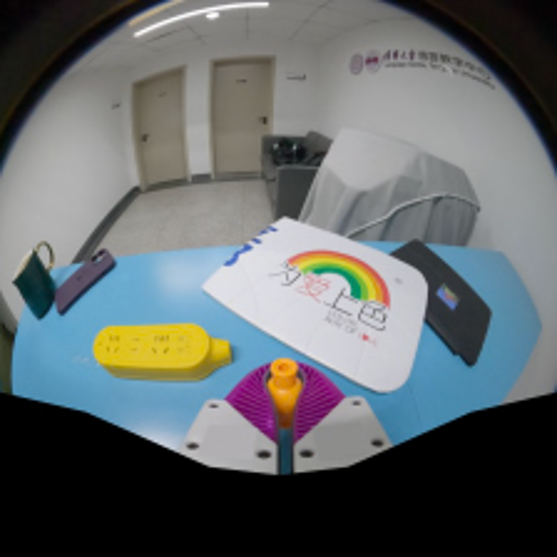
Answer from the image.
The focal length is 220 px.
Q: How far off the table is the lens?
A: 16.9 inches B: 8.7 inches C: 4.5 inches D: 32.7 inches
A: B: 8.7 inches
